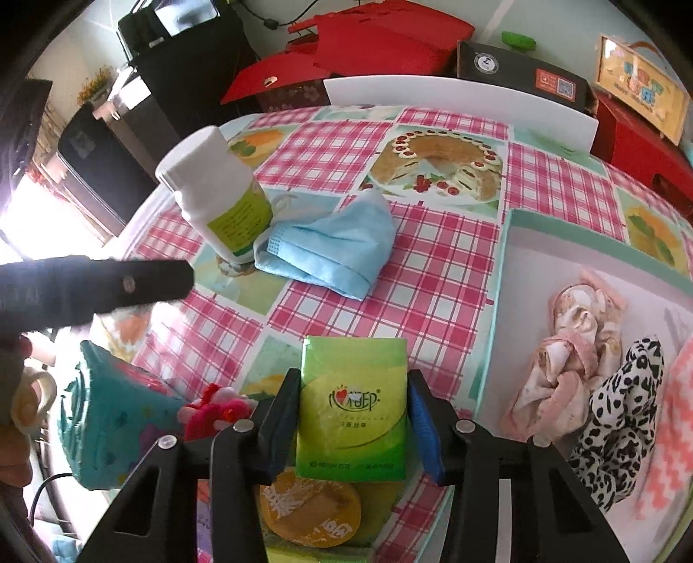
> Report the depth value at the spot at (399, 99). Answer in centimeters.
Somewhere near 29.1 centimeters.
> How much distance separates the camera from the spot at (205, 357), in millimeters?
170 millimeters from the camera.
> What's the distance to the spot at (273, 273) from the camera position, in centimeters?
Approximately 17.8 centimeters.
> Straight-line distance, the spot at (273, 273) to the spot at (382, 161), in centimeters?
Looks like 14.1 centimeters.
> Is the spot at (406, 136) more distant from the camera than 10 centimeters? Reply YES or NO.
YES
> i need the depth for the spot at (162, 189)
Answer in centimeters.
31.9 centimeters from the camera.
